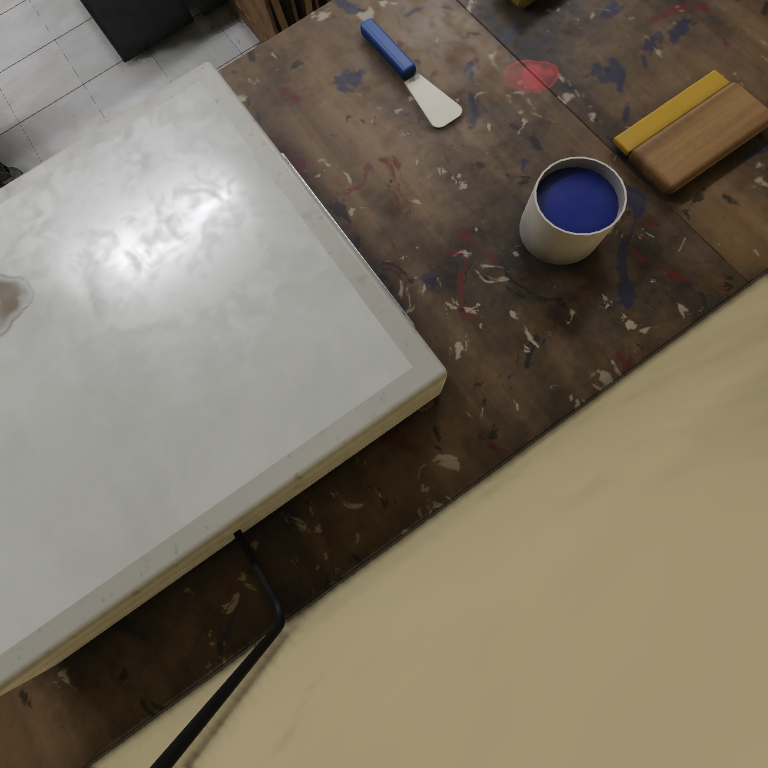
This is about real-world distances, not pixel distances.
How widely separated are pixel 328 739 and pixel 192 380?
31.6 cm

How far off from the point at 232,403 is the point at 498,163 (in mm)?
431

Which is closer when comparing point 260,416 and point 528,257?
point 260,416

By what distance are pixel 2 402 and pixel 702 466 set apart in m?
0.533

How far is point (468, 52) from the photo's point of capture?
0.534 metres

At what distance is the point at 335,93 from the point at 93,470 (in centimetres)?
54.4

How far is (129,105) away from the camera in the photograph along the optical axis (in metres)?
1.579

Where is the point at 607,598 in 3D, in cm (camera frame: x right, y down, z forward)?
(5.5, 5.3, 9.7)

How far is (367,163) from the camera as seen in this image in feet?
1.671

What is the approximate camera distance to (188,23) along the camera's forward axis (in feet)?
5.387

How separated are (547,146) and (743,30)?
0.305 metres

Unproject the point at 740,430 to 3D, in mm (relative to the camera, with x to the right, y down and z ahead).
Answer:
(120, 16, 132)

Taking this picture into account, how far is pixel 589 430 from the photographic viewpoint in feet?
0.957

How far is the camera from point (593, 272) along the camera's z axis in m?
0.457

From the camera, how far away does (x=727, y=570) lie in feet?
0.261

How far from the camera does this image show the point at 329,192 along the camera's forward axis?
504 mm

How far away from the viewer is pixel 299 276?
0.383 meters

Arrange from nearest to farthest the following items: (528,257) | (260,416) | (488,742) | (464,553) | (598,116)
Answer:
(488,742), (464,553), (260,416), (528,257), (598,116)

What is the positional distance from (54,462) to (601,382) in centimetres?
55.1

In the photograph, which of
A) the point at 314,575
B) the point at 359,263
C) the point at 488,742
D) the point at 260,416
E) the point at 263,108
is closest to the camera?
the point at 488,742

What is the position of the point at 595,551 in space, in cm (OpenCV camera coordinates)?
(6.5, 5.2, 12.2)

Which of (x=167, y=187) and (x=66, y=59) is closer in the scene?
(x=167, y=187)

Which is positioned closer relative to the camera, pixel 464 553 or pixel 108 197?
pixel 464 553
